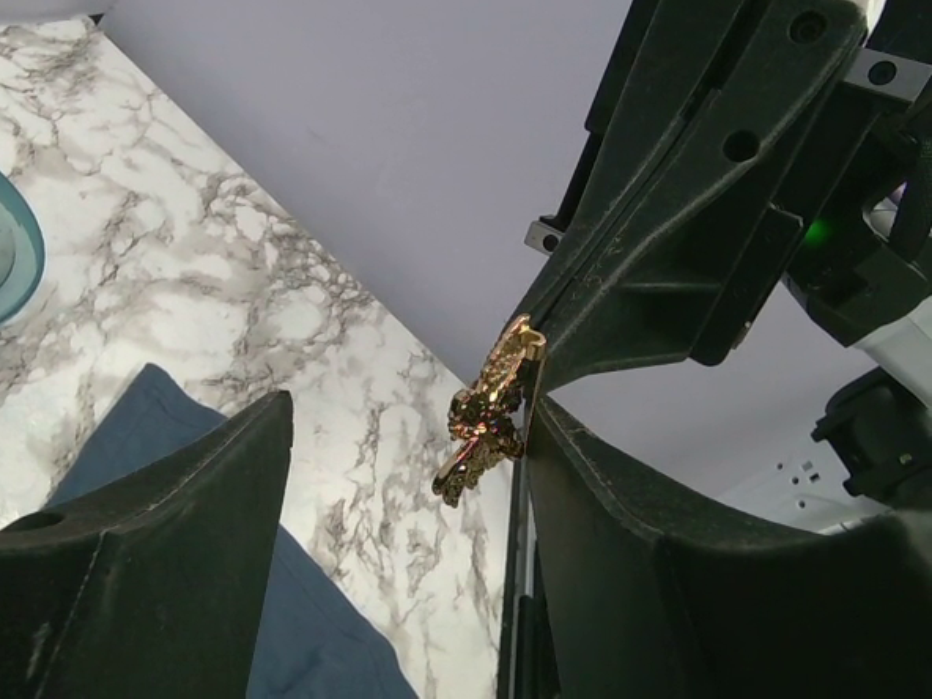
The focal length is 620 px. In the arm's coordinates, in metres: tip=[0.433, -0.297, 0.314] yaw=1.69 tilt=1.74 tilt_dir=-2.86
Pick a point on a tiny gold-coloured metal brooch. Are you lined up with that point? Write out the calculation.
Tiny gold-coloured metal brooch: at (482, 411)
Spot straight below the gripper: (406, 406)
Error right in the picture ~ -0.001 m
Error up in the picture ~ -0.020 m
Picture right, in the arm's axes = (cos(yaw), sin(yaw)) = (cos(1.69), sin(1.69)) = (-0.119, 0.993)
Picture up, in the arm's axes = (-sin(yaw), cos(yaw)) = (-0.993, -0.119)
Move = error right * picture right + error up * picture up = -0.001 * (-0.119, 0.993) + (-0.020) * (-0.993, -0.119) = (0.020, 0.001) m
Goal = tip + move = (0.433, -0.297) + (0.020, 0.001) = (0.453, -0.296) m
Distance to move = sqrt(0.020**2 + 0.001**2) = 0.02002 m
Lined up (within 0.02 m)? 0.02002 >= 0.02, so no
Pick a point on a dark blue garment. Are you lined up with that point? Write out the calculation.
Dark blue garment: at (318, 647)
Spot straight below the gripper: (406, 406)
Error right in the picture ~ 0.170 m (measured in the arm's xy plane; from this camera angle, the point appears left of the landing spot)
Error up in the picture ~ 0.101 m (measured in the arm's xy plane; from this camera angle, the point appears below the landing spot)
Picture right, in the arm's axes = (cos(yaw), sin(yaw)) = (cos(1.69), sin(1.69)) = (-0.119, 0.993)
Picture up, in the arm's axes = (-sin(yaw), cos(yaw)) = (-0.993, -0.119)
Move = error right * picture right + error up * picture up = 0.170 * (-0.119, 0.993) + 0.101 * (-0.993, -0.119) = (-0.121, 0.157) m
Goal = tip + move = (0.433, -0.297) + (-0.121, 0.157) = (0.312, -0.140) m
Distance to move = sqrt((-0.121)**2 + 0.157**2) = 0.198 m
Lined up (within 0.02 m)? 0.198 >= 0.02, so no
